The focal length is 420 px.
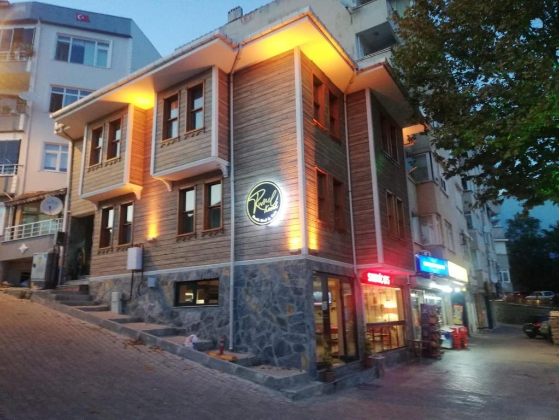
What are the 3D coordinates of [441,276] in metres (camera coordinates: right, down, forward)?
(7.47, 3.06, 19.25)

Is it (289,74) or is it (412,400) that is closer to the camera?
(412,400)

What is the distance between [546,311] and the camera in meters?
36.3

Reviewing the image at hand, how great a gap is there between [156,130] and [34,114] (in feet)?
49.9

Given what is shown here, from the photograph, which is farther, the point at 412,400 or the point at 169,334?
the point at 169,334

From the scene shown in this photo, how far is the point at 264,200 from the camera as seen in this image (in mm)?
11883

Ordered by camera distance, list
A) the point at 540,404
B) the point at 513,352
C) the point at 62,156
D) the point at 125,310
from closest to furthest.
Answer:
the point at 540,404 < the point at 125,310 < the point at 513,352 < the point at 62,156

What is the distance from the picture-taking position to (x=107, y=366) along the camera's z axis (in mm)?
9266

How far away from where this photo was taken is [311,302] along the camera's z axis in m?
10.8

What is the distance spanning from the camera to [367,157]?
14500 millimetres

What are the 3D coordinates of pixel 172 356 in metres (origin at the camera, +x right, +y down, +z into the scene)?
(-2.76, 3.80, 10.82)

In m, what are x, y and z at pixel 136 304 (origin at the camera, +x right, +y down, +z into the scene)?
(-4.91, 3.23, 14.34)

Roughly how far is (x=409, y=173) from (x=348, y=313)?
387 inches

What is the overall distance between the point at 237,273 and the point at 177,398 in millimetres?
4566

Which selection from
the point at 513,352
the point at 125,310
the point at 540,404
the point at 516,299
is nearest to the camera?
the point at 540,404

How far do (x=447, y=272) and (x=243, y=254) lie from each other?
38.9 feet

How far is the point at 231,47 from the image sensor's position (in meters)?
12.4

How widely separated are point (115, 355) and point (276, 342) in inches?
157

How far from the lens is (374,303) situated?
1450cm

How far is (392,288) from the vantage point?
15539 millimetres

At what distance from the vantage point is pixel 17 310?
13.7 meters

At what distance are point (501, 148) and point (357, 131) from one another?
4897mm

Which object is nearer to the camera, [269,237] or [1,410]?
[1,410]
